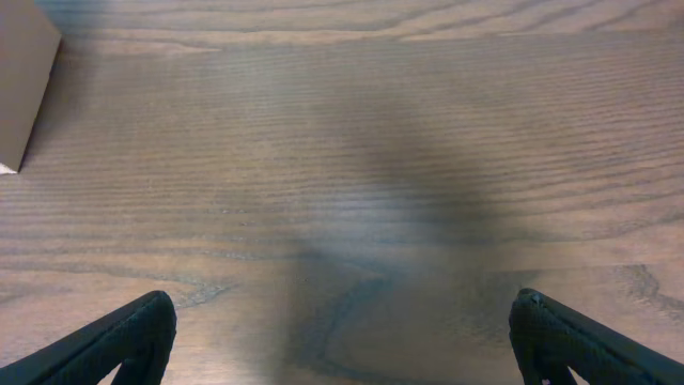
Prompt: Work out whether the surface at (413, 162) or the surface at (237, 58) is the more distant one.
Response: Probably the surface at (237, 58).

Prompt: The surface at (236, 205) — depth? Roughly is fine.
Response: Looks like 8 inches.

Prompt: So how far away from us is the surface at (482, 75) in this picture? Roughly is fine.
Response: Depth: 10 inches.

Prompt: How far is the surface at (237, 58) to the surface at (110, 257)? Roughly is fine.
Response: Approximately 6 inches.

